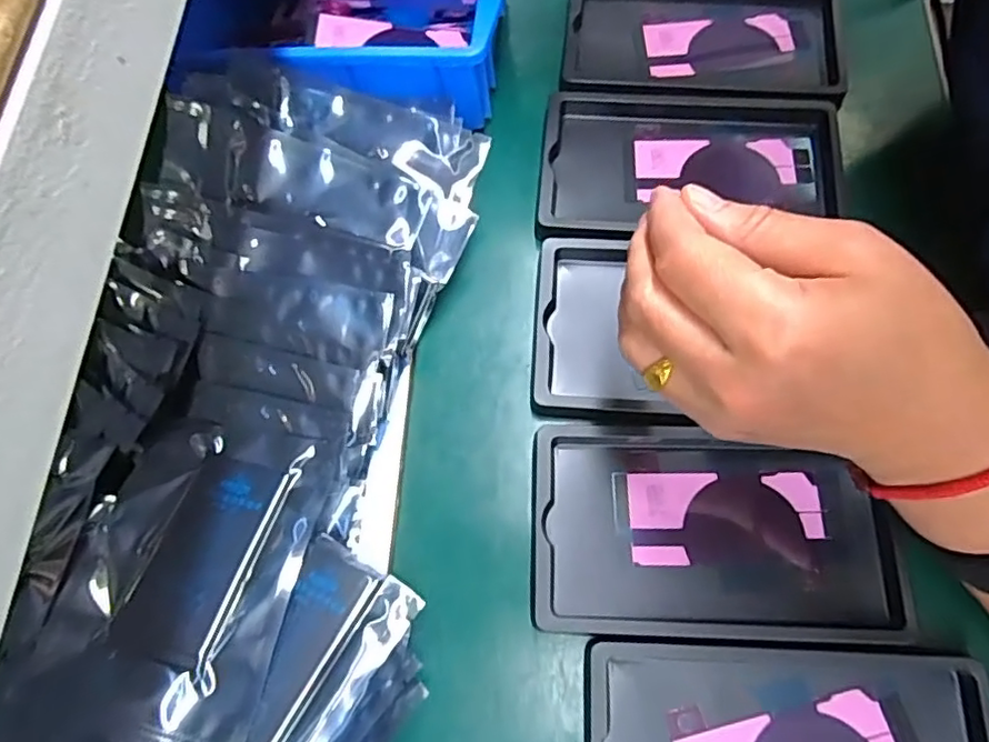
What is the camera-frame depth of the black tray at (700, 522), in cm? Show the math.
Opposite edges: (532, 532), (894, 544)
True span across the view ≈ 16.6 cm
Span in pixels = √((894 − 532)² + (544 − 532)²) = 362 px
Focal length ≈ 650 px
Depth = focal length × true span ÷ span in pixels = 650 × 16.6 ÷ 362 = 29.8 cm
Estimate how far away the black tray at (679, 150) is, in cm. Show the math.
Opposite edges: (541, 163), (841, 171)
True span across the view ≈ 16.6 cm
Span in pixels = √((841 − 541)² + (171 − 163)²) = 300 px
Depth = focal length × true span ÷ span in pixels = 650 × 16.6 ÷ 300 = 36.0 cm
